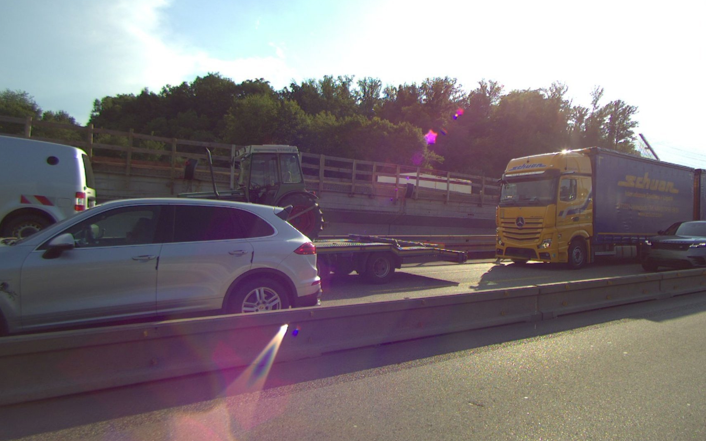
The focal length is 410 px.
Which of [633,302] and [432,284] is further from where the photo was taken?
[432,284]

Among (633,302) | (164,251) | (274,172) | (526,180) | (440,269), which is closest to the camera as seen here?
(164,251)

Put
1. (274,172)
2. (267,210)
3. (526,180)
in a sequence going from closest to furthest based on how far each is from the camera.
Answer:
(267,210) → (274,172) → (526,180)

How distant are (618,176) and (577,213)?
2.90 meters

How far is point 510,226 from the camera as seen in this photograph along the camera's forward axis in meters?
13.8

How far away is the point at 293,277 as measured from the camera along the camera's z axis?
5.48 m

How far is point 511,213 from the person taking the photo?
13.8 m

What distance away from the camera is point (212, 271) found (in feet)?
16.0

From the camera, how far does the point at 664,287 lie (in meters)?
8.31

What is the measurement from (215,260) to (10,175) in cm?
414

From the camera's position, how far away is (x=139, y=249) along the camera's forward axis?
4540mm

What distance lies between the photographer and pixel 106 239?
14.1 feet

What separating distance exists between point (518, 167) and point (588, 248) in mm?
3700

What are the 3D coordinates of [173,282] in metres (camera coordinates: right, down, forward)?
(-2.01, 0.67, 4.67)

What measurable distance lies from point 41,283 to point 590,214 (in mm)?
14758

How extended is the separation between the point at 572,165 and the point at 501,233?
10.4 ft

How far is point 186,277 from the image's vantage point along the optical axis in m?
4.73

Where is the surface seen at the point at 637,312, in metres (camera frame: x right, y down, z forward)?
(4.66, 1.45, 6.43)

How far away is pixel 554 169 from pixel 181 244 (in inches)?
465

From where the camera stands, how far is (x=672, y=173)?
16604 millimetres

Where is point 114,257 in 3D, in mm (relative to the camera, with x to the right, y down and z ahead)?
(-2514, 373, 4417)

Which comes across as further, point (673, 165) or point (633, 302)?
point (673, 165)

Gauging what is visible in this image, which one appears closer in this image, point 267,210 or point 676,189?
point 267,210
